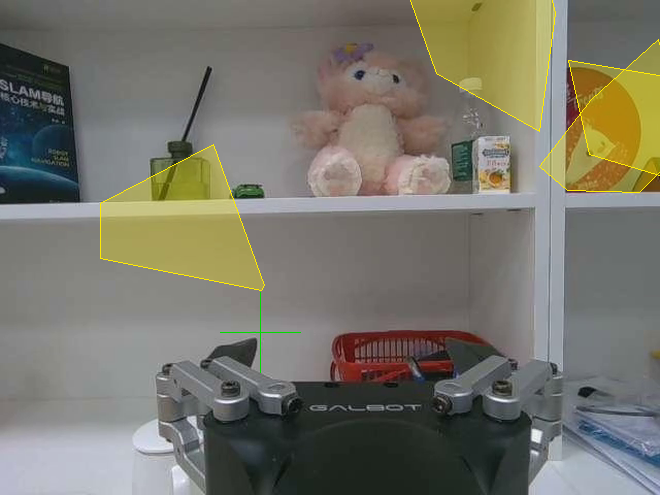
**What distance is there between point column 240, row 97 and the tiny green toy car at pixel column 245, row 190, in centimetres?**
27.3

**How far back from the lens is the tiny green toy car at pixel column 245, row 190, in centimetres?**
53.2

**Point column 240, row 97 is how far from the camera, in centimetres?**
71.7

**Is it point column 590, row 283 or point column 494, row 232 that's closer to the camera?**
point column 494, row 232

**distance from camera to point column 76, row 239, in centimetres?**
73.1

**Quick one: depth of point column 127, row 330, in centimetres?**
74.1

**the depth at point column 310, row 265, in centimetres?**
73.6

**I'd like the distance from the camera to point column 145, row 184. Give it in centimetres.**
72.6

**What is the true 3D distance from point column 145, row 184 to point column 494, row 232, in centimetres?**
60.1

